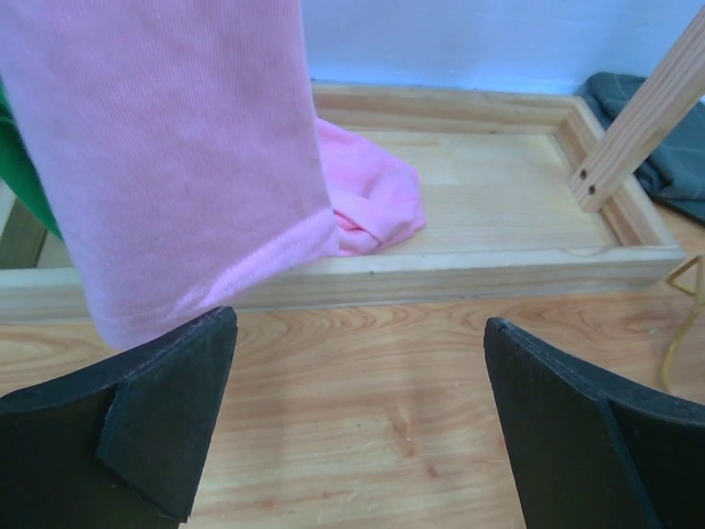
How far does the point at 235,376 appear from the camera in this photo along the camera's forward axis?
319mm

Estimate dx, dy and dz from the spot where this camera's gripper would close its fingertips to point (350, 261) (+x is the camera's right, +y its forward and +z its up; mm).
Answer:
(-6, 180, 24)

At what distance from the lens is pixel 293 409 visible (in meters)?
0.312

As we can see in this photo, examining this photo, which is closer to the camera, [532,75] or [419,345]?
[419,345]

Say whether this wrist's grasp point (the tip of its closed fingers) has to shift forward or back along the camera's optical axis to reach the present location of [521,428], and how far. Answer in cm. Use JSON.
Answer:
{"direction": "back", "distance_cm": 3.3}

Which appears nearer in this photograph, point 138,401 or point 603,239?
point 138,401

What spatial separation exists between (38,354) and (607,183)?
1.717 feet

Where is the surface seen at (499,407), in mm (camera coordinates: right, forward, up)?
(44, 134, -43)

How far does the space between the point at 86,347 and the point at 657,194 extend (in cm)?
58.0

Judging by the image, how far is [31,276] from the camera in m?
0.283

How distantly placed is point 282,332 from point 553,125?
408 mm

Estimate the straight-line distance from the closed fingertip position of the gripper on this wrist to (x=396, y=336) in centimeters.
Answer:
21.2

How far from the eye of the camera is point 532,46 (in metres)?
0.568

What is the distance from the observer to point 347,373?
0.332 m

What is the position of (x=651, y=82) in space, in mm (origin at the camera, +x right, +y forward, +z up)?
(258, 375, 164)

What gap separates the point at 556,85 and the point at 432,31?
0.216m

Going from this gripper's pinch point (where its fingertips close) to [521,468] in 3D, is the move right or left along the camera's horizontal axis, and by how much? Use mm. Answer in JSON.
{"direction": "right", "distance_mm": 44}

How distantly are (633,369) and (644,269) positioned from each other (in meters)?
0.091

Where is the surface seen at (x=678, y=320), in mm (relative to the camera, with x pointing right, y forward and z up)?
(305, 407, -50)

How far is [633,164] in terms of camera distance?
0.411 m

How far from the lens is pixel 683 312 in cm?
41.3

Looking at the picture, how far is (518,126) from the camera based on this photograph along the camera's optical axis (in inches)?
20.18

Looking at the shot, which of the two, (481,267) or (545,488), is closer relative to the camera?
(545,488)

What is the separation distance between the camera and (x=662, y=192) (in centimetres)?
47.4

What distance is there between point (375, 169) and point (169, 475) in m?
0.364

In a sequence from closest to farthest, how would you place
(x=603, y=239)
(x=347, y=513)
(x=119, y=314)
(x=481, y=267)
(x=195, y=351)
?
(x=195, y=351), (x=119, y=314), (x=347, y=513), (x=481, y=267), (x=603, y=239)

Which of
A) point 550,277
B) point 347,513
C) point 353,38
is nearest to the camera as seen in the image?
point 347,513
